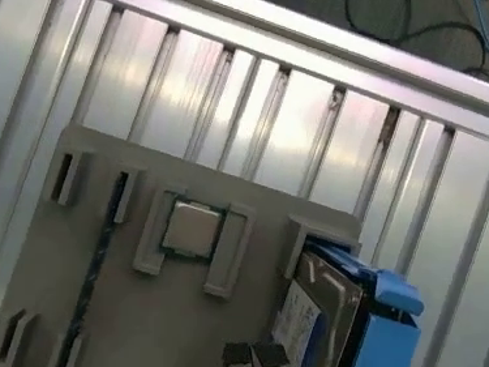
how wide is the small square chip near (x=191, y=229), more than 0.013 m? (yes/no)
Yes.
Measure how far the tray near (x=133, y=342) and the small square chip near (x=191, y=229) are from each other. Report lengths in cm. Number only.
8.4
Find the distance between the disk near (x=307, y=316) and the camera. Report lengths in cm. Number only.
25.0
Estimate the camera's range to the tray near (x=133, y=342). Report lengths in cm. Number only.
33.5
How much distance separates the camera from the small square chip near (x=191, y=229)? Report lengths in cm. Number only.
32.9
